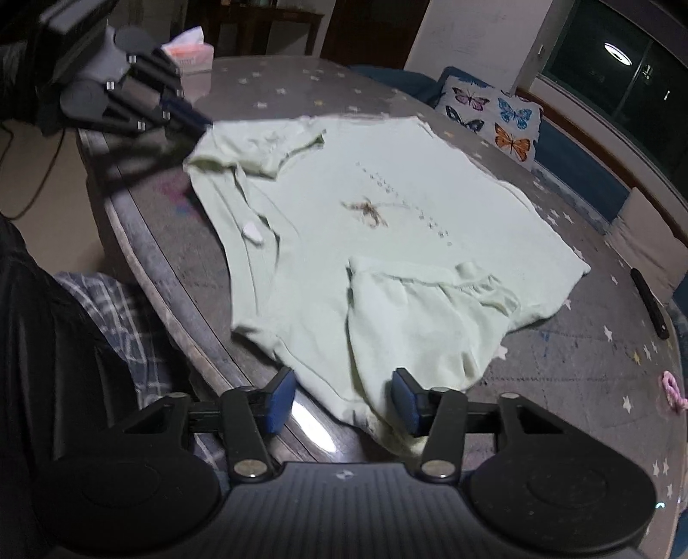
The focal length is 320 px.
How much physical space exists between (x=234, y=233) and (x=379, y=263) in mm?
111

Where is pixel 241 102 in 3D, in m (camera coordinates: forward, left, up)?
(0.397, 0.156, 0.293)

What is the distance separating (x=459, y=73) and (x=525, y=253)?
1.938 m

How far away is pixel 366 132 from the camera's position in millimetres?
420

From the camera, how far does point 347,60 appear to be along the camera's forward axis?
86.29 inches

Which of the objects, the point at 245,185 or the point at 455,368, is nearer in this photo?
the point at 455,368

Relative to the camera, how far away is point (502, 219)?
36.3cm

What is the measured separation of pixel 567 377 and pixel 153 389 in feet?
1.234

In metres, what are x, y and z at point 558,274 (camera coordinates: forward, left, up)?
(0.321, -0.258, 0.028)

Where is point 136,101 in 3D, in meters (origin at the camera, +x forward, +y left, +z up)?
(0.186, 0.175, 0.164)

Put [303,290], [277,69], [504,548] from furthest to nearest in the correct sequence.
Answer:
1. [277,69]
2. [303,290]
3. [504,548]

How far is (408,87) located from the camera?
1.548 metres

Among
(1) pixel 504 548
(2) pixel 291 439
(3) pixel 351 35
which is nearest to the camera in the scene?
(1) pixel 504 548

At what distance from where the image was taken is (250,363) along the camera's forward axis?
174mm

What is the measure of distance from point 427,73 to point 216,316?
2.414m

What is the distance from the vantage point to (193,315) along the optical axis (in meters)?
0.183

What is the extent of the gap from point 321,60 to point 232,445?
0.991m

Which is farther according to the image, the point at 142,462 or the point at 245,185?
the point at 245,185

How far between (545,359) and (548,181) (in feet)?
5.894

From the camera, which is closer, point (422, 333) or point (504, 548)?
point (504, 548)

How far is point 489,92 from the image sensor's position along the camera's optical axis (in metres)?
1.406

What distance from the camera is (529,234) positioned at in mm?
361

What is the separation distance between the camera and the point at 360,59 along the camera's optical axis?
6.953 ft
